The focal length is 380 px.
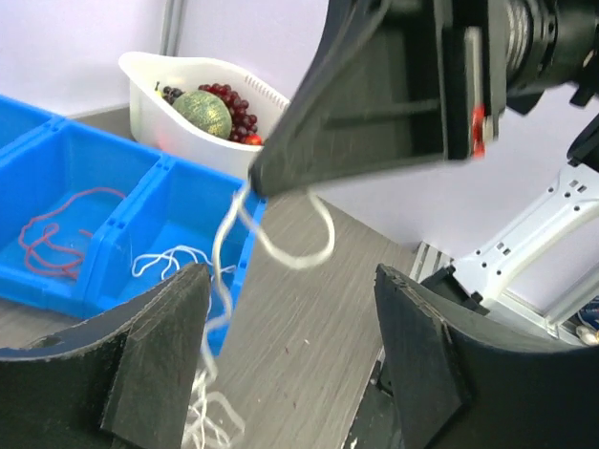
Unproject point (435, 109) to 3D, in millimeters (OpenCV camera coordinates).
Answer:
(55, -47, 152)

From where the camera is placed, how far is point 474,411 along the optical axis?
0.065 meters

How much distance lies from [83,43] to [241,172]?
0.417m

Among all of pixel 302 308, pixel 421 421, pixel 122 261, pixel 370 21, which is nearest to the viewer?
pixel 421 421

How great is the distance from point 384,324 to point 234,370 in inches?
14.15

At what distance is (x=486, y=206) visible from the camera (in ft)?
2.416

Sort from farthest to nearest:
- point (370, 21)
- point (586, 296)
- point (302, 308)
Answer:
1. point (586, 296)
2. point (302, 308)
3. point (370, 21)

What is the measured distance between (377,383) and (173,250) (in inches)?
13.34

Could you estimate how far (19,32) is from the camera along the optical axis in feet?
1.969

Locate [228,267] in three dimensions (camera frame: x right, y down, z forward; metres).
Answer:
(-0.101, 0.062, 0.535)

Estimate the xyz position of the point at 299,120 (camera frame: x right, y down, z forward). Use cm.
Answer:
(0.0, -3.8, 13.8)

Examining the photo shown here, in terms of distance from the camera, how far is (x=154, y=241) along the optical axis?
0.549 m

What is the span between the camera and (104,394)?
0.065 meters

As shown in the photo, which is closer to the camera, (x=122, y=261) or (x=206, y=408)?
(x=206, y=408)

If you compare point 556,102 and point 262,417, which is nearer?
point 262,417

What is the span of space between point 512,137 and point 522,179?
0.082 metres

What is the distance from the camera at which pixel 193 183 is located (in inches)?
21.70

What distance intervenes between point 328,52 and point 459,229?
27.97 inches

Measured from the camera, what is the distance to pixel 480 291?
1.472 feet

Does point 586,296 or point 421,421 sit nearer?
point 421,421

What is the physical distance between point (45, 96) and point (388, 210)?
71.0 centimetres

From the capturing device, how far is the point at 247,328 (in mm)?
495

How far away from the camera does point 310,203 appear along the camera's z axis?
784 mm
